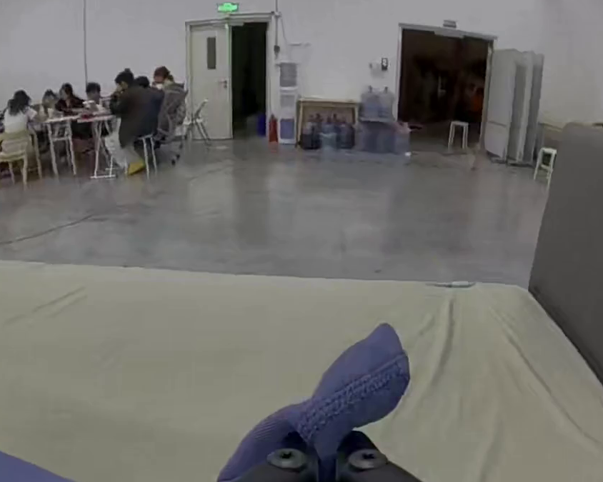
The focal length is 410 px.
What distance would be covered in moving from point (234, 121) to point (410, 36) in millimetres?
3367

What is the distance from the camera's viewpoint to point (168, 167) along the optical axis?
4909 millimetres

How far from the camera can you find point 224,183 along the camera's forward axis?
4.259 meters

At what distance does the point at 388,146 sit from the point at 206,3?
380.8cm

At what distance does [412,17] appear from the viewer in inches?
230.76

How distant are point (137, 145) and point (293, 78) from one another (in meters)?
2.890

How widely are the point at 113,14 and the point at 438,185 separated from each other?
6.024 m

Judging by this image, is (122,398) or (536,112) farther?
(536,112)

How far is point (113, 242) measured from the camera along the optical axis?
2792mm

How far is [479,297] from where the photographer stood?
1.047 meters

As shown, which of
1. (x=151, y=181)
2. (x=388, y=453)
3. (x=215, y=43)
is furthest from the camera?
(x=215, y=43)

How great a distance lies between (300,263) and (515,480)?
210.6cm

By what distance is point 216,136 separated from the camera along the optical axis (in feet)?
22.237

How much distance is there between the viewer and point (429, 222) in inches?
131.06

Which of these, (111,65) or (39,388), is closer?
(39,388)

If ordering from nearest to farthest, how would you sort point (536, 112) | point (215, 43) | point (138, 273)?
1. point (138, 273)
2. point (536, 112)
3. point (215, 43)

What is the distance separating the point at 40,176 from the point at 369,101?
16.073 feet

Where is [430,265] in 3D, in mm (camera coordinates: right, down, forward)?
(849, 157, 2581)

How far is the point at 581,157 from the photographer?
2.661 ft

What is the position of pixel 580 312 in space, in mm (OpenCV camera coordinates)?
(657, 163, 798)

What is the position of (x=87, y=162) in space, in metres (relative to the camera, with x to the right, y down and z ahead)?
(-3.093, -1.153, 5.310)

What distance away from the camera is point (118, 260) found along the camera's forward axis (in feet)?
8.345

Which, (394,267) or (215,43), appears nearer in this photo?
(394,267)
